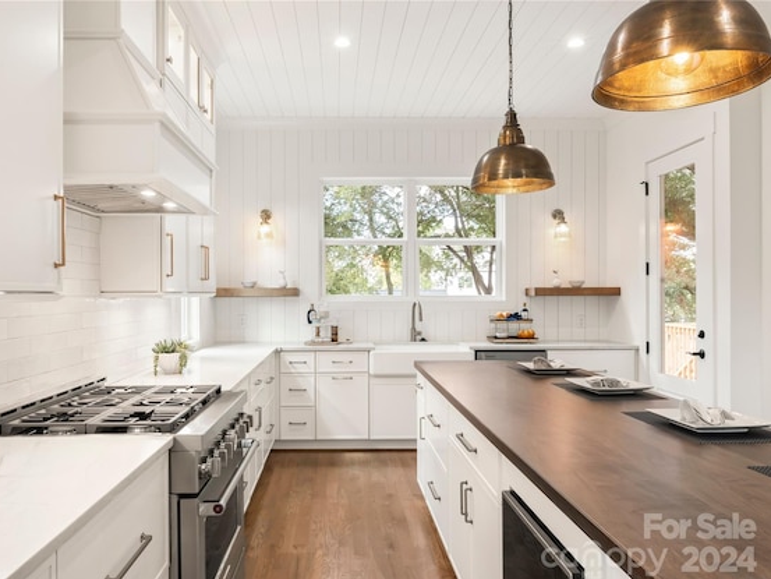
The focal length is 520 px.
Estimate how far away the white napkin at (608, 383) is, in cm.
213.5
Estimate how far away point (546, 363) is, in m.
2.738
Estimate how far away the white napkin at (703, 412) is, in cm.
153.8
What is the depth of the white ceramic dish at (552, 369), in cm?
268.0
